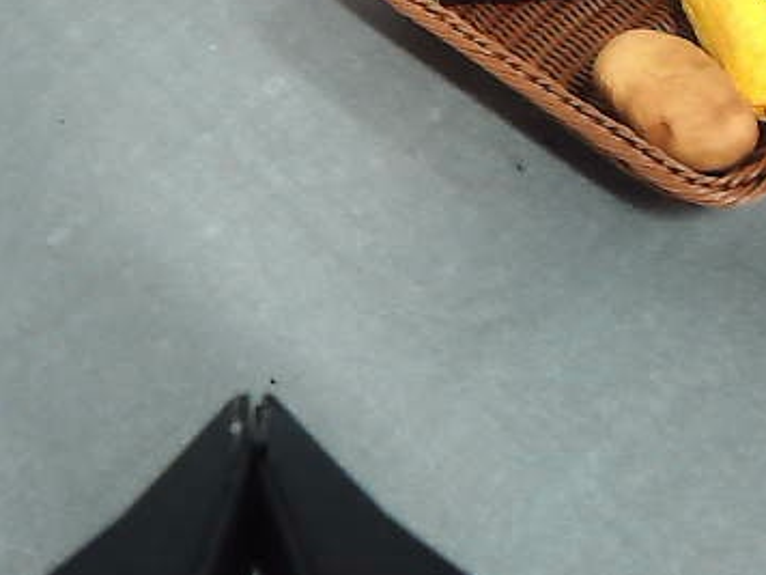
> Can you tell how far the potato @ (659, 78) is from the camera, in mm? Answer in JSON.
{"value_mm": 504}
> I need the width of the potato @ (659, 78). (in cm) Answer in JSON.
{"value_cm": 5.4}
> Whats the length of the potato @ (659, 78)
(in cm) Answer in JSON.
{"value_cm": 9.4}
